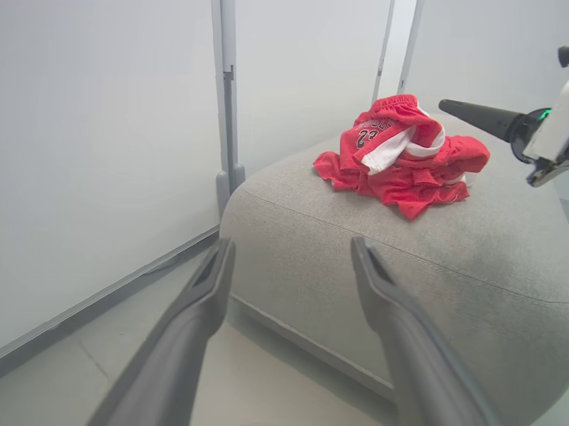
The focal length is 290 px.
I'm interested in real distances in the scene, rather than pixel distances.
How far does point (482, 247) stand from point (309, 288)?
244 millimetres

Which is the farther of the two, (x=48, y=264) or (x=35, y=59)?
(x=48, y=264)

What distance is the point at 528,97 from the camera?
1165 mm

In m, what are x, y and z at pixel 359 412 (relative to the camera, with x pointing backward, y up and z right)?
(-0.504, -0.368, 0.138)

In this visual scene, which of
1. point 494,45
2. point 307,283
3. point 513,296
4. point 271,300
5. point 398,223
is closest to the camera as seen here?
point 513,296

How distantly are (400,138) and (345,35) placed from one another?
0.96m

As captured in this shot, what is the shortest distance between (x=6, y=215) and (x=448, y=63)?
5.290 feet

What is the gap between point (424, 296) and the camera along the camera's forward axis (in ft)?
1.14

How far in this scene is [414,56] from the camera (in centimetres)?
137.3

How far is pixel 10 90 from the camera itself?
41.9 cm

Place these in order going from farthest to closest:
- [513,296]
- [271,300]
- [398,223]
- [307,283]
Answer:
[271,300] > [307,283] > [398,223] > [513,296]

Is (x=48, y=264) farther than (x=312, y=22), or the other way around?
(x=312, y=22)

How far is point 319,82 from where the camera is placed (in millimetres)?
1104

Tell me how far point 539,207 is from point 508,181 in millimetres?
84

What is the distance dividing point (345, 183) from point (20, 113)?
503 millimetres

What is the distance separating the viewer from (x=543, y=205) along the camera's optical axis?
444 mm

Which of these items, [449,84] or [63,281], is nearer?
[63,281]

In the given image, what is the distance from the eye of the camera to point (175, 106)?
0.66m

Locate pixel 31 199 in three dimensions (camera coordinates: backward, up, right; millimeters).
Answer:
(-481, 23, -416)

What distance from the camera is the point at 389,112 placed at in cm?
40.2

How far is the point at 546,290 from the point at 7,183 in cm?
75.3

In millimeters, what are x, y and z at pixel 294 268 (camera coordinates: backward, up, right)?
(-450, -87, 17)

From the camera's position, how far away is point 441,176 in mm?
419
